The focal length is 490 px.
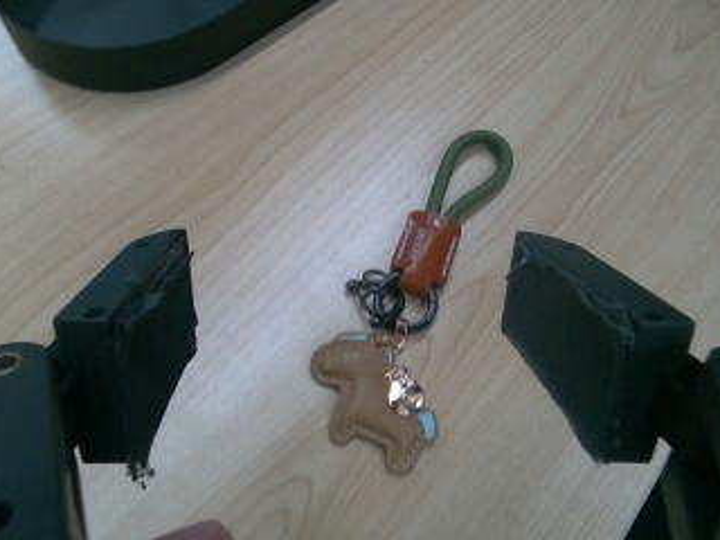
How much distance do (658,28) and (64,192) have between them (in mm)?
361

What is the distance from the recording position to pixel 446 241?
0.22m

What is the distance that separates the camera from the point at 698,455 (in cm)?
7.0

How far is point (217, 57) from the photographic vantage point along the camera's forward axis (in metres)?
0.27

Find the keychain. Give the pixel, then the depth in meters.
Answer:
(399, 338), 0.207 meters

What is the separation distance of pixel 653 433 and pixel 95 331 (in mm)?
87

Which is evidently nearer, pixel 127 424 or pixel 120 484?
pixel 127 424

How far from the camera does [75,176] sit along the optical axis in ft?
0.75

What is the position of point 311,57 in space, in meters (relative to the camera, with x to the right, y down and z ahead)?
(-0.028, -0.123, 0.279)

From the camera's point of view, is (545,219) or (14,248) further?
(545,219)

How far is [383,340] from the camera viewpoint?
0.20 m

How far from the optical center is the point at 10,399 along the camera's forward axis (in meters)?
0.06

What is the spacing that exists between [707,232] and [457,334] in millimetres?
142

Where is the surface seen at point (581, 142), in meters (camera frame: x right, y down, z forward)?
(0.118, -0.068, 0.271)

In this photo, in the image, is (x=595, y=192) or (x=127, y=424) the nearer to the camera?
(x=127, y=424)

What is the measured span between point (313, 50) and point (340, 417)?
0.21 m

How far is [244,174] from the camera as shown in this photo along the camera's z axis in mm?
240

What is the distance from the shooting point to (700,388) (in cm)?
7.1
